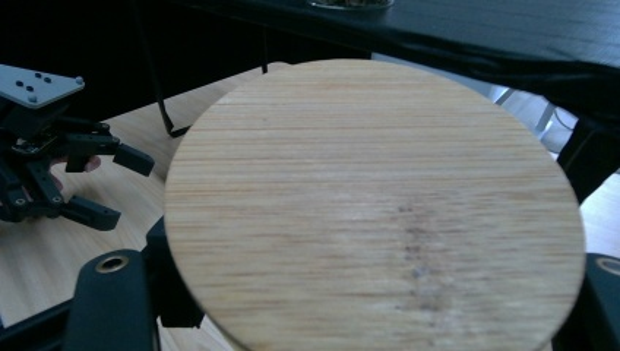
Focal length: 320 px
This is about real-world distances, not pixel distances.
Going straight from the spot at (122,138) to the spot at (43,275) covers twenty-five centimetres.
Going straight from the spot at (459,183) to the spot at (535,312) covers three centimetres.
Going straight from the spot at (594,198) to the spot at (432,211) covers forty-six centimetres.
